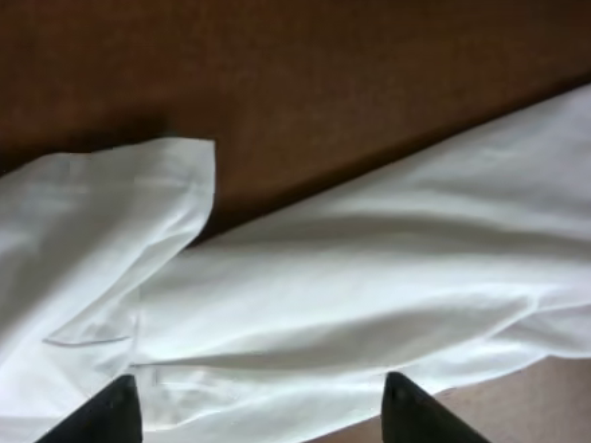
Question: Is the gripper going to be short of the white garment near (398, 269) even after moving 4 inches in the direction it points? True or false?
Answer: True.

Question: What lateral correction lines the TCP up with the white garment near (398, 269)?
Answer: Right 2.7 inches.

